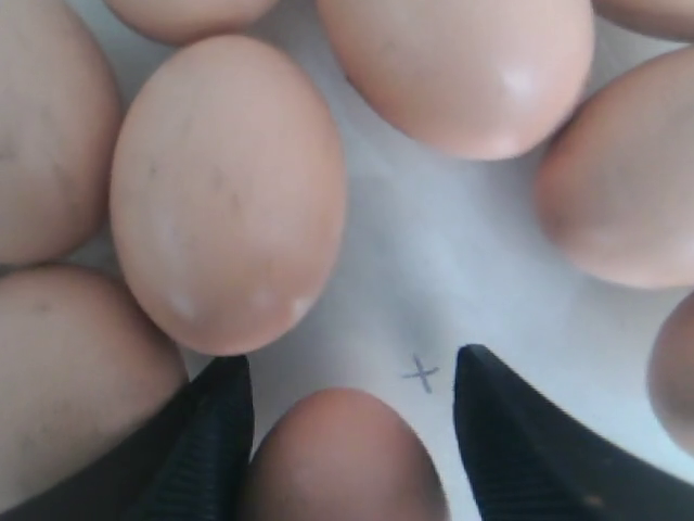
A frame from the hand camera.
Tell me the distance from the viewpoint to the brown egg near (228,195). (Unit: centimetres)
Approx. 8.3cm.
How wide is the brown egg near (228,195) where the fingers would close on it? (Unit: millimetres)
Approx. 38mm.
